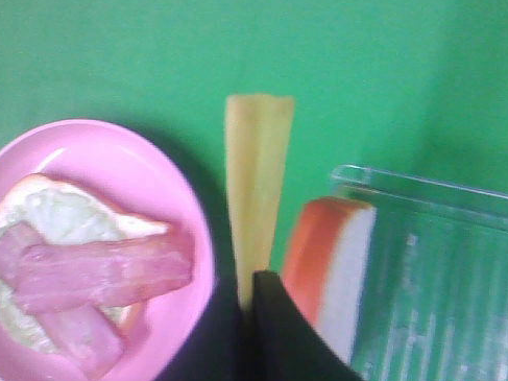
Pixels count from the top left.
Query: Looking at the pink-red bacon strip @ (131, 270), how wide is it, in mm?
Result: 43 mm wide.
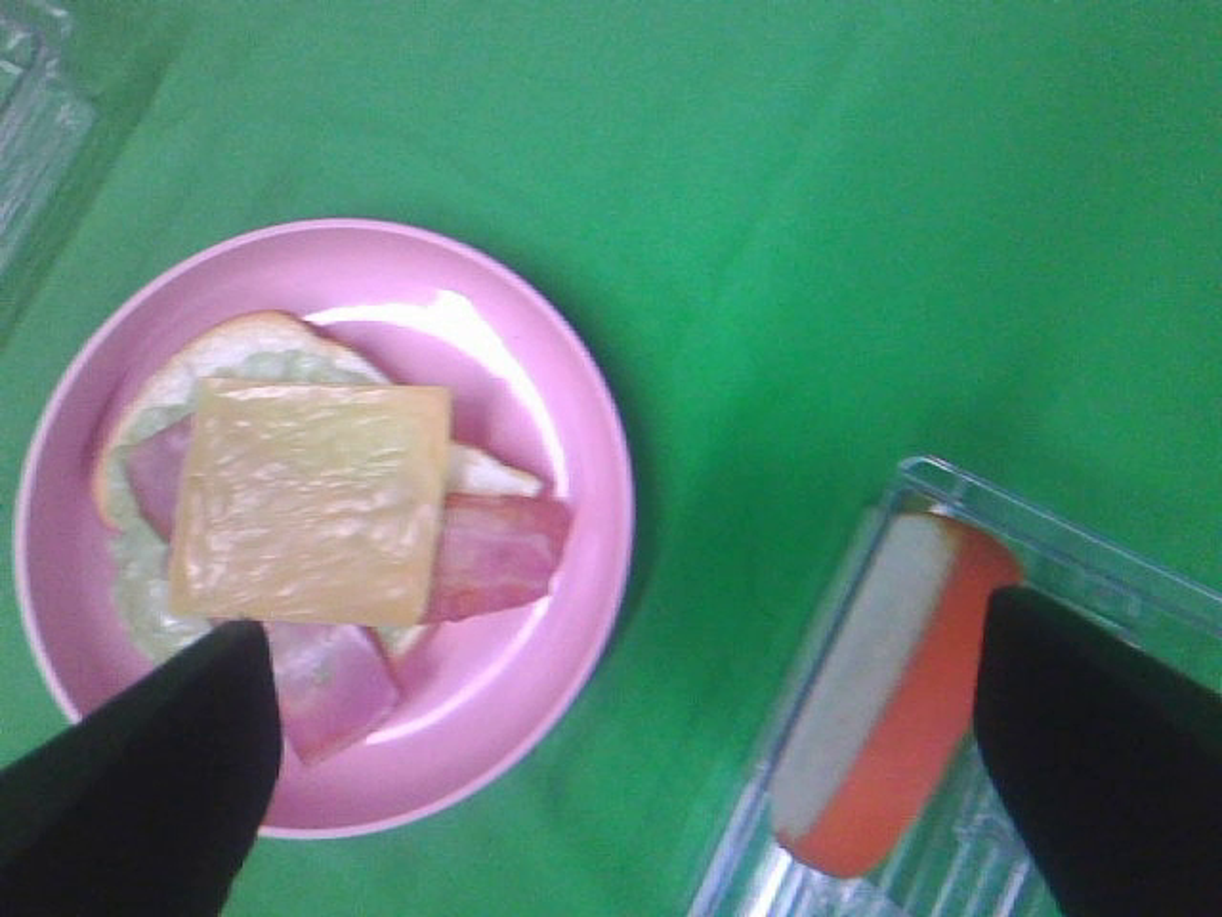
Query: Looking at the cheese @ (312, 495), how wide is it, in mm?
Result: 86 mm wide.
